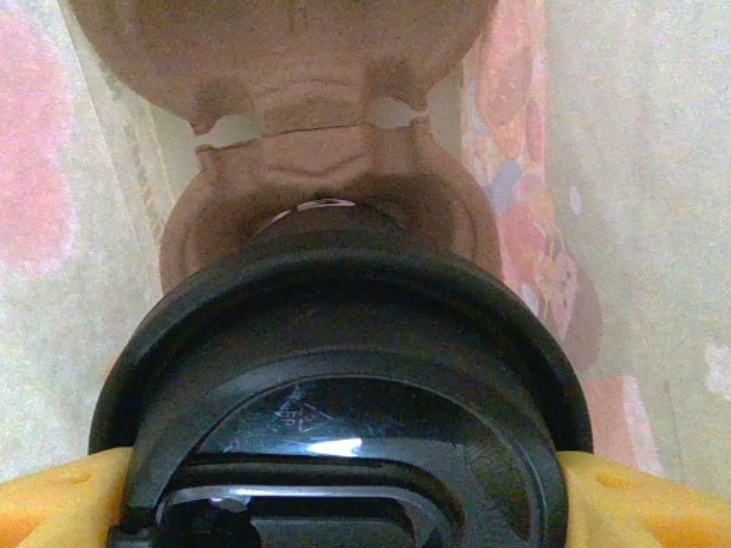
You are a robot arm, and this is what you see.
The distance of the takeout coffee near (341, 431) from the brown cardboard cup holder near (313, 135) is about 100 millimeters.
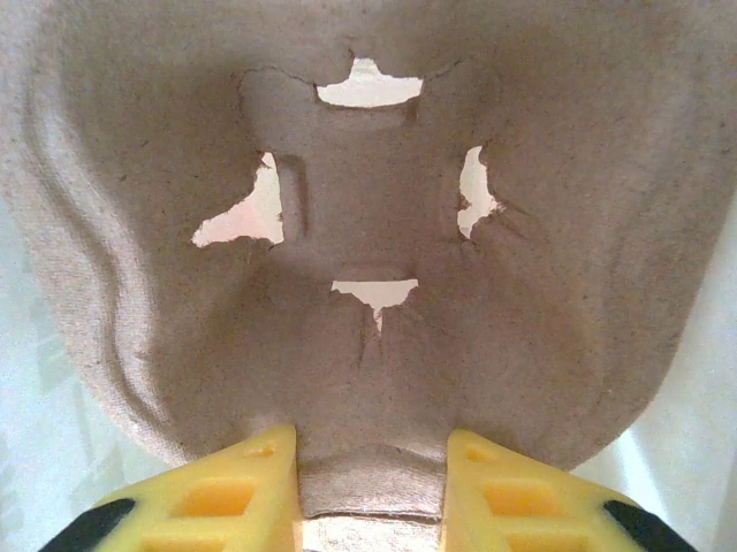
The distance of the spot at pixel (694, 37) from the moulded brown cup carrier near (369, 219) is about 69 millimeters.
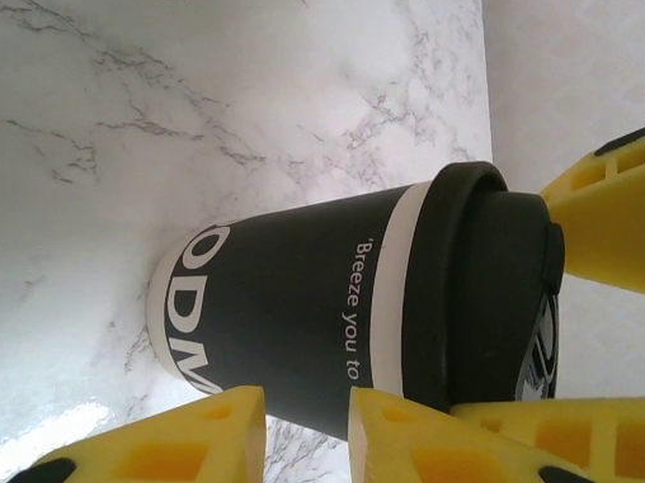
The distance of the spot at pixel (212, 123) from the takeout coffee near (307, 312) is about 110 millimeters.
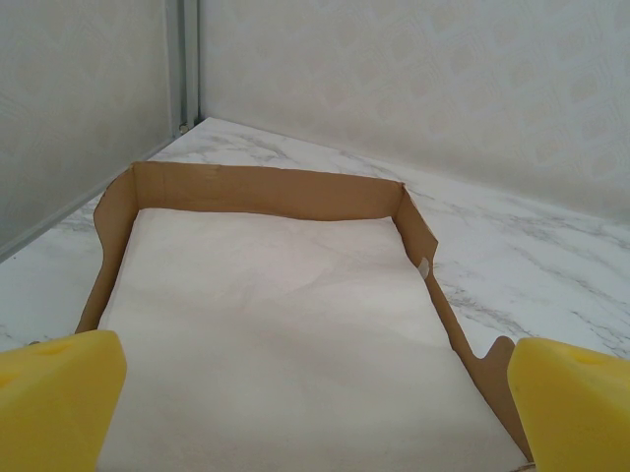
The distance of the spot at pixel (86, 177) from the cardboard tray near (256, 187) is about 183 millimeters.
